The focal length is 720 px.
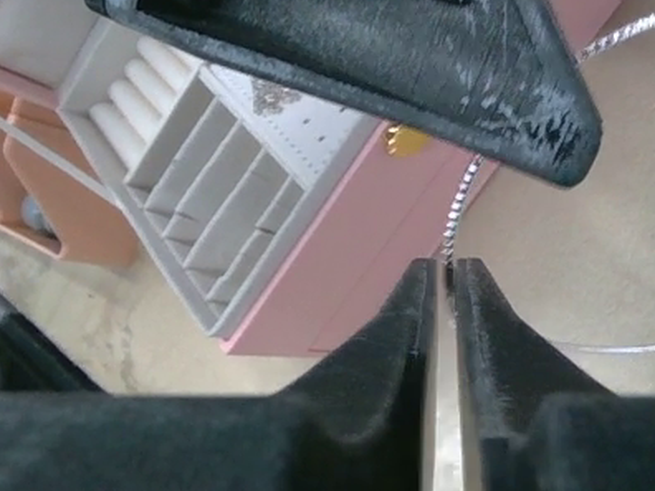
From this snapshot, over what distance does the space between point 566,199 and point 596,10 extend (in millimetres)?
75

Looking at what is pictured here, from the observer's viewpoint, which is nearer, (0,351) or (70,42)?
(70,42)

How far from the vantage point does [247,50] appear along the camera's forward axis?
4.75 inches

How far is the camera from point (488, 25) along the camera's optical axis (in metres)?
0.113

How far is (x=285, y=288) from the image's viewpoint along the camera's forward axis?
26.5cm

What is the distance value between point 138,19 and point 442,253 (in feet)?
0.691

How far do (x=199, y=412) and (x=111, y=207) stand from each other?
0.411 meters

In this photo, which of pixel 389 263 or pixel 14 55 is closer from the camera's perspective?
pixel 389 263

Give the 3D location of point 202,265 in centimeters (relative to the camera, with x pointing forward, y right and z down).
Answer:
(29.4, -4.7, 0.7)

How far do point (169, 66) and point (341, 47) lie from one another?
0.238 m

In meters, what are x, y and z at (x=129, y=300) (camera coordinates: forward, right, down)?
(0.447, -0.112, 0.031)

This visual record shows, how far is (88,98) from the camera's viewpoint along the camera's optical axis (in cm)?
36.6

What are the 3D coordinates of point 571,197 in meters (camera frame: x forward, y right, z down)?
(0.273, 0.097, -0.019)

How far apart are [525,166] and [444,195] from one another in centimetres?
16.7

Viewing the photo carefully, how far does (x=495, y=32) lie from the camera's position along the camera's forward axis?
0.113 meters

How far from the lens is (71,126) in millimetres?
353

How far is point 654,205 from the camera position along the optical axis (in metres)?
0.251

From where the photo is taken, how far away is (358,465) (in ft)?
0.146

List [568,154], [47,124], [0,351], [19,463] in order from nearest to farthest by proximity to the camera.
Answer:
[19,463] → [568,154] → [47,124] → [0,351]

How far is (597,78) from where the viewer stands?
27.3 centimetres

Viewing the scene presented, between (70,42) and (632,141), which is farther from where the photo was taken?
(70,42)

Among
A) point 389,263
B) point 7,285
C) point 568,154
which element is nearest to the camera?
point 568,154

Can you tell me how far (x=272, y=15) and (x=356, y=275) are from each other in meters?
0.170
